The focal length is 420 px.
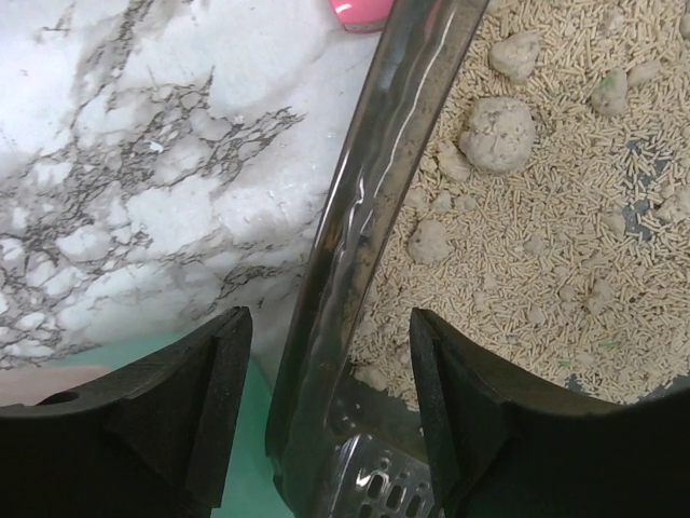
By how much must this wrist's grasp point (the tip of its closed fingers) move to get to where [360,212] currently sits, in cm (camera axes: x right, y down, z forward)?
(1.1, -3.8, 0.4)

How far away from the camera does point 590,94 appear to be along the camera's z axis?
19.6 centimetres

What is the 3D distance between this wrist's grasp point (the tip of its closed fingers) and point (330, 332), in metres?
0.022

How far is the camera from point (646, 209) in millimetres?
212

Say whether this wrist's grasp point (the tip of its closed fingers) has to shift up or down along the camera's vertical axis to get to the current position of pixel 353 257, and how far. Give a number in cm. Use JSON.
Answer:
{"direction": "up", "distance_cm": 2.1}

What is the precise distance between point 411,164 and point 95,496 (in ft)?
0.391

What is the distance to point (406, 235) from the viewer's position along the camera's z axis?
0.225m

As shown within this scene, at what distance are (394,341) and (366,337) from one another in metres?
0.016

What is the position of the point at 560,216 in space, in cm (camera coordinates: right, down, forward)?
(10.9, -2.5, 21.6)

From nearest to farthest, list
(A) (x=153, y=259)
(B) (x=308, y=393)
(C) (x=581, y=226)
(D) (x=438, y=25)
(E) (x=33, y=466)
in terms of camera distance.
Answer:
(E) (x=33, y=466)
(D) (x=438, y=25)
(B) (x=308, y=393)
(C) (x=581, y=226)
(A) (x=153, y=259)

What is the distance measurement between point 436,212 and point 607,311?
0.347 feet

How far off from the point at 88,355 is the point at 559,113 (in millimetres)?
314

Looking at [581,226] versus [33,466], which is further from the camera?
[581,226]

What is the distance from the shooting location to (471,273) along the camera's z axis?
227mm

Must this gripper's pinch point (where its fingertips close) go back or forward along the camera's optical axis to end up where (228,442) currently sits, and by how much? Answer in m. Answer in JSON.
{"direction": "back", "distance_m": 0.028}

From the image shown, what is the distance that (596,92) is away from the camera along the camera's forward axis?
194 millimetres

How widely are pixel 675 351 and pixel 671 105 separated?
0.127m

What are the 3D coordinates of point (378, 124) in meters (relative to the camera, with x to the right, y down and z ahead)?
(0.010, -0.048, 0.146)

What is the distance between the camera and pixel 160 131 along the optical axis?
0.814 ft

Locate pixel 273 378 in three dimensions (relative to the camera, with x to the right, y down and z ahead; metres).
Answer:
(-0.049, 0.074, 0.274)

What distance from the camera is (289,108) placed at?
0.768ft

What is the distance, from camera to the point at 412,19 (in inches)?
5.30

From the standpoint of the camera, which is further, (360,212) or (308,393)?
(308,393)

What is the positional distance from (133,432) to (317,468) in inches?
5.39

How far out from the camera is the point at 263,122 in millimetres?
238

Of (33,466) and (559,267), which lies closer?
(33,466)

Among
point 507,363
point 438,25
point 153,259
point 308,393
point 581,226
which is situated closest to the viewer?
point 507,363
